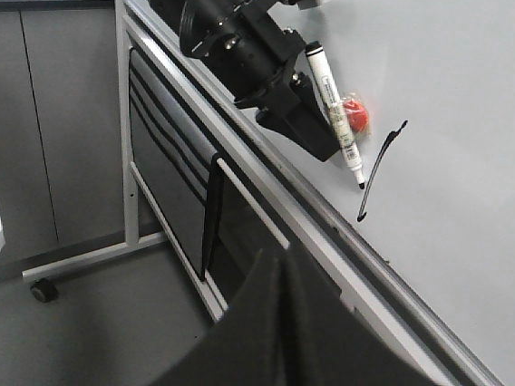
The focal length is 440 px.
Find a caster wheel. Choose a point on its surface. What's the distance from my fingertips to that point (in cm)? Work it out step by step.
Where the fingertips would meet: pixel (287, 279), depth ~ 11.7 cm
Caster wheel: pixel (42, 290), depth ~ 117.1 cm
Ahead = object depth - fingertip depth = 117.1 - 11.7 = 105.4 cm
Right of the fingertips ~ -63.5 cm
Down from the fingertips ~ 31.2 cm
Distance = sqrt(ahead**2 + right**2 + down**2) = sqrt(105.4**2 + (-63.5)**2 + 31.2**2) = 126.9 cm
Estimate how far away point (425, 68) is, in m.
0.310
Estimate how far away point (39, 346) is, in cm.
107.3
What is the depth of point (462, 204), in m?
0.308
